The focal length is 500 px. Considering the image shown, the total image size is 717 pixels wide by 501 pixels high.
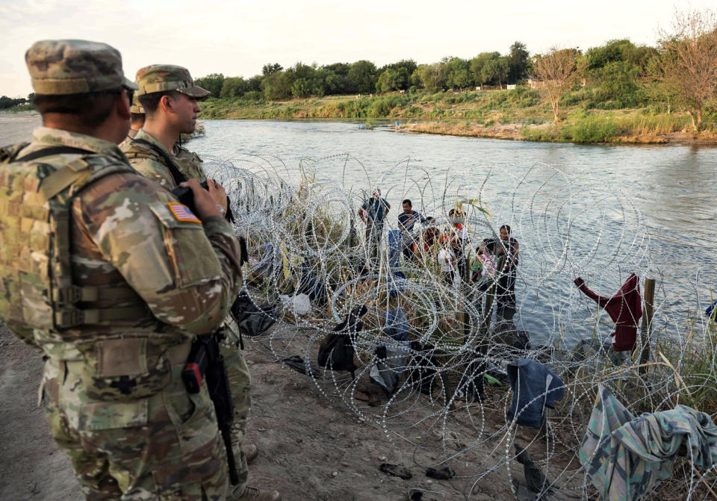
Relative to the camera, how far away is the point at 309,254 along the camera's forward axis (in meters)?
4.83

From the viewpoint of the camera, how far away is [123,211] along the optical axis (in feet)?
3.84

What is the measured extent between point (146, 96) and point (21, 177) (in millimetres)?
1115

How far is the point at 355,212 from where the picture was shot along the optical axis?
467 centimetres

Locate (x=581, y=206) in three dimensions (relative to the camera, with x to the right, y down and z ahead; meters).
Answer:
(5.21, -1.03, 11.77)

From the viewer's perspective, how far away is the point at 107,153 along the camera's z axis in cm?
129

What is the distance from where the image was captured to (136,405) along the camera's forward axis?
4.28 ft

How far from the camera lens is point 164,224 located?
1.18 meters

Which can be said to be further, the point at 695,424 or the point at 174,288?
the point at 695,424

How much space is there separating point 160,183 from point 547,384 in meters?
2.20

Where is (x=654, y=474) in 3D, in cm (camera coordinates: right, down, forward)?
(132, 100, 225)

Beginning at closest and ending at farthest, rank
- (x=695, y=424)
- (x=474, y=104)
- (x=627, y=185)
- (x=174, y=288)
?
(x=174, y=288), (x=695, y=424), (x=627, y=185), (x=474, y=104)

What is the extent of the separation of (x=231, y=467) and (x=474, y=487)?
1.55m

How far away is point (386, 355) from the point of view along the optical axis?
12.2 feet

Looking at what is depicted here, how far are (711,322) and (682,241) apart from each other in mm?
7150

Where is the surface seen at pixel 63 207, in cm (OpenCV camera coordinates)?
(-68, -10, 117)

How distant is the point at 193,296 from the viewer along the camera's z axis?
48.6 inches

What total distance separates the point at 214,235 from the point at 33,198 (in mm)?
434

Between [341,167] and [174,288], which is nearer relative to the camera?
[174,288]

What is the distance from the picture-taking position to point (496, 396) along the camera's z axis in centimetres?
407

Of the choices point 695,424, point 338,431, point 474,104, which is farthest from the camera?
point 474,104

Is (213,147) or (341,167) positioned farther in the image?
(213,147)

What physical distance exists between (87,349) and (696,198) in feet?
49.6
